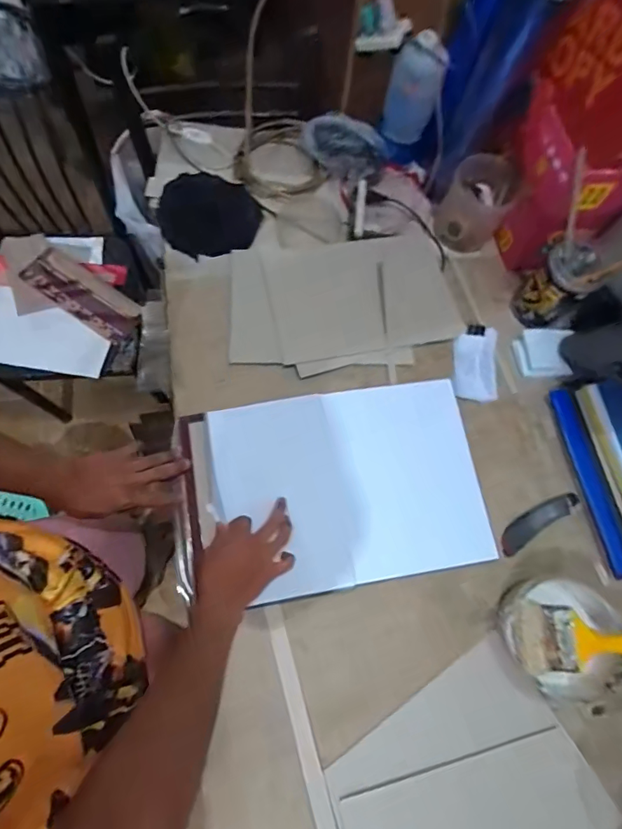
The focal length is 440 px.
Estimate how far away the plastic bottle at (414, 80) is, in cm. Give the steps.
Edge pixels: (429, 29), (398, 145)
Actual span ~ 19.5 cm
Apparent span = sqrt((429 - 398)**2 + (145 - 29)**2) = 120 px
Depth = focal length * actual span / apparent span = 440 * 19.5 / 120 = 71.5 cm
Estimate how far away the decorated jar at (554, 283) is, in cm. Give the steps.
Edge pixels: (588, 244), (523, 326)
Actual span ~ 16.9 cm
Apparent span = sqrt((588 - 523)**2 + (326 - 244)**2) = 105 px
Depth = focal length * actual span / apparent span = 440 * 16.9 / 105 = 70.8 cm
